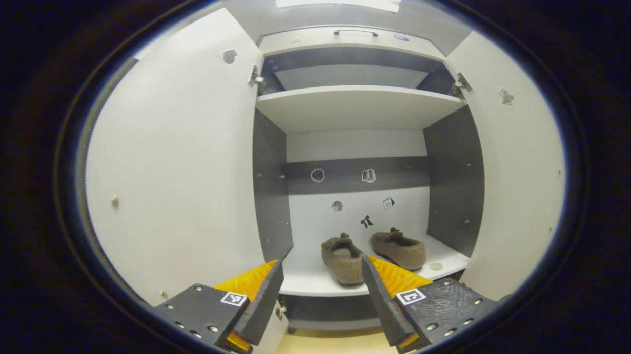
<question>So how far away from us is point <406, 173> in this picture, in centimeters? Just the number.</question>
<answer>49.3</answer>
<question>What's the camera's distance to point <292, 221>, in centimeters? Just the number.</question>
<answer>53.3</answer>
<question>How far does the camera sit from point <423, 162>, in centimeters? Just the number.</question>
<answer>48.3</answer>
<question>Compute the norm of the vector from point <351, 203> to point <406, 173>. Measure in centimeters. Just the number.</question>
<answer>21.9</answer>
